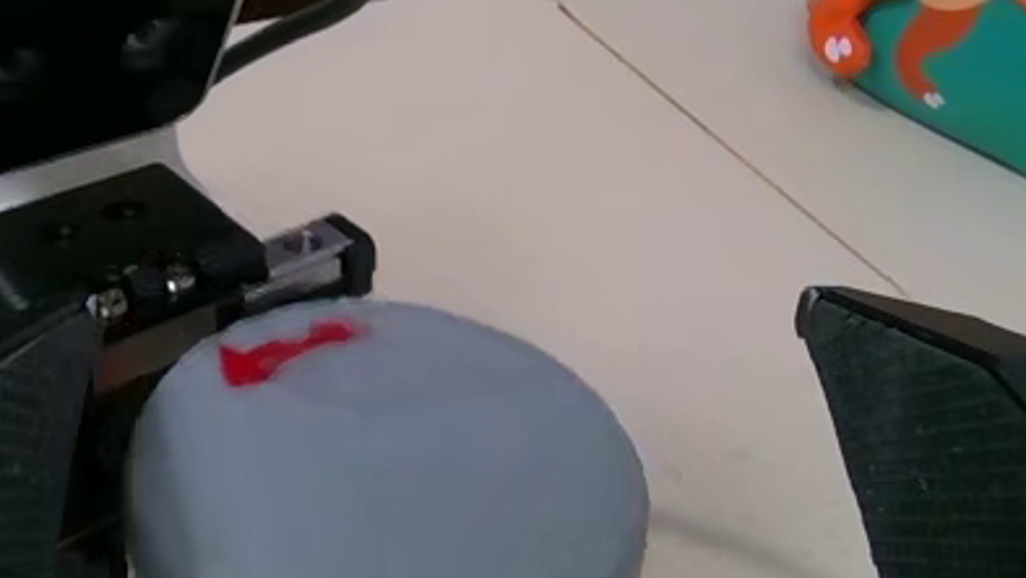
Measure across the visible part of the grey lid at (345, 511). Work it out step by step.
Real size ≈ 4.6 cm
Endpoints: (131, 488), (643, 545)
Apparent size = √((643 − 131)² + (545 − 488)²) = 515 px
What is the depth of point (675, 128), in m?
0.489
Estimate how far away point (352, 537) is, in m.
0.084
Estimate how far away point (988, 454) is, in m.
0.073
